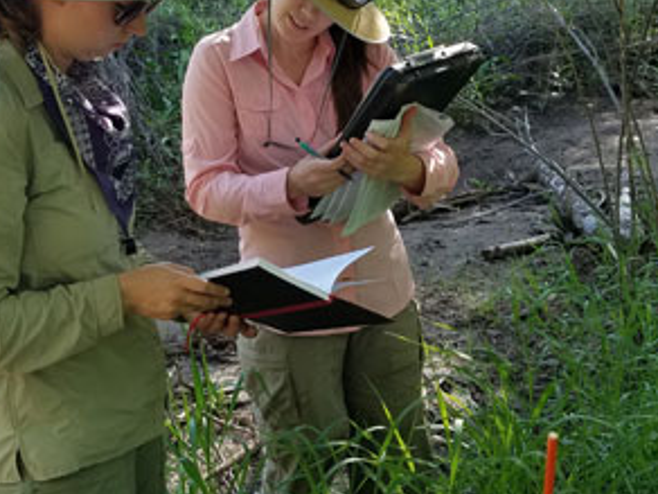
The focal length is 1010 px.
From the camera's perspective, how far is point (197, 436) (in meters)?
2.70

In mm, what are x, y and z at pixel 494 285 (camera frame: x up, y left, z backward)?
(-203, -898, -5600)

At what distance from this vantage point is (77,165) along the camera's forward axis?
1.88m

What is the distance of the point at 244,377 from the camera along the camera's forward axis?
2708mm

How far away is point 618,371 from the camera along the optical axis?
10.3 feet

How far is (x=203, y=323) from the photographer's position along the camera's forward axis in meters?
2.10

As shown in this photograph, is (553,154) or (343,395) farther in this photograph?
(553,154)

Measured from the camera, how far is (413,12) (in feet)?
27.6

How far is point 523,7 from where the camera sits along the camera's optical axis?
910 cm

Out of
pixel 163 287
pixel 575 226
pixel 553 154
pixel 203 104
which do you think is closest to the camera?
pixel 163 287

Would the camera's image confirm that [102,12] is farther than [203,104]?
No

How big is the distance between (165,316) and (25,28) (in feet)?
2.00

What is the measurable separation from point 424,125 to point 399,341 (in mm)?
589

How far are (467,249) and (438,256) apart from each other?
0.21m

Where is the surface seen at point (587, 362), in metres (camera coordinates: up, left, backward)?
(-0.39, -0.89, -3.60)

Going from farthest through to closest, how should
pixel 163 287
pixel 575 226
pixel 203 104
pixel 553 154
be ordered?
pixel 553 154, pixel 575 226, pixel 203 104, pixel 163 287

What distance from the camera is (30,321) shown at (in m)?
1.73

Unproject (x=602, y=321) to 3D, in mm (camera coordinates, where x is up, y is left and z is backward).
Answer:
(-269, -1008, -3833)

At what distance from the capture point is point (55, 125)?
1834 millimetres

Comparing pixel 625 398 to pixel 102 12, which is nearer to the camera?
pixel 102 12

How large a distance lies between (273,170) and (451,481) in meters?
0.88

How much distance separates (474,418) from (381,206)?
0.75 metres

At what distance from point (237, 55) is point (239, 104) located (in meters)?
0.13
